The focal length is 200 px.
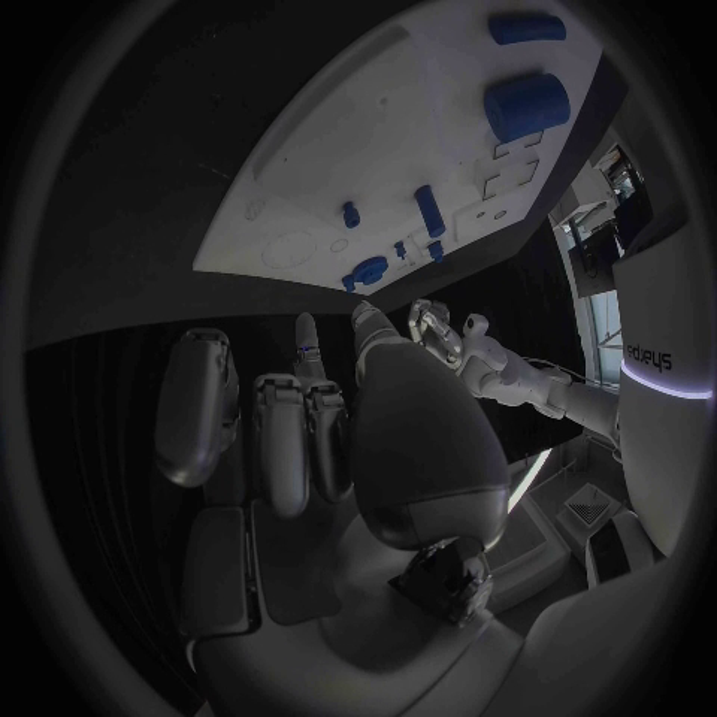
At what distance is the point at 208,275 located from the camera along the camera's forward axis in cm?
18.1

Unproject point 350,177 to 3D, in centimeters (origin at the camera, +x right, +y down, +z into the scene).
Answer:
(-0.2, -10.3, 12.1)

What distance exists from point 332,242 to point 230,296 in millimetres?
151

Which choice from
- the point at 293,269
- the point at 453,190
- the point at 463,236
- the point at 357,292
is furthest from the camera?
the point at 357,292

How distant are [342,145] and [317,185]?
32 millimetres

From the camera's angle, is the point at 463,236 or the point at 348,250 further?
the point at 463,236

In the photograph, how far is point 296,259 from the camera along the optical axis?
0.729ft

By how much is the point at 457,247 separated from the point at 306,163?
358 mm

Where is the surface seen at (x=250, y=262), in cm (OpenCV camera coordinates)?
(-11.0, -8.1, 18.8)

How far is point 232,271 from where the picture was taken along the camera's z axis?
18.6cm

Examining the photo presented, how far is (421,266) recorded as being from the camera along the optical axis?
41.9 cm

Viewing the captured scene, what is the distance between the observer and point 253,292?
259mm

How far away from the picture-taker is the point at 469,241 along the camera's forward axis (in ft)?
1.102

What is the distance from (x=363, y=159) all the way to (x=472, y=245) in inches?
15.34

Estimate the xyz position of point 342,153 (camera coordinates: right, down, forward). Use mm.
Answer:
(-7, -102, 101)

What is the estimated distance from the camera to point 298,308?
1.295ft

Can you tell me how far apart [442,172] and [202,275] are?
0.255m

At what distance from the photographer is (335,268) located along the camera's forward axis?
0.281 metres

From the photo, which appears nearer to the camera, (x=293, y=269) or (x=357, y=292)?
(x=293, y=269)

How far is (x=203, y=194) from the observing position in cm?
10.1

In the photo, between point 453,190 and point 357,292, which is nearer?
point 453,190

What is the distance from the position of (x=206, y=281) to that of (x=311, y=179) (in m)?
0.161

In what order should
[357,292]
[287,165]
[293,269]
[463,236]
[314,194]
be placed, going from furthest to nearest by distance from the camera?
[357,292]
[463,236]
[293,269]
[314,194]
[287,165]
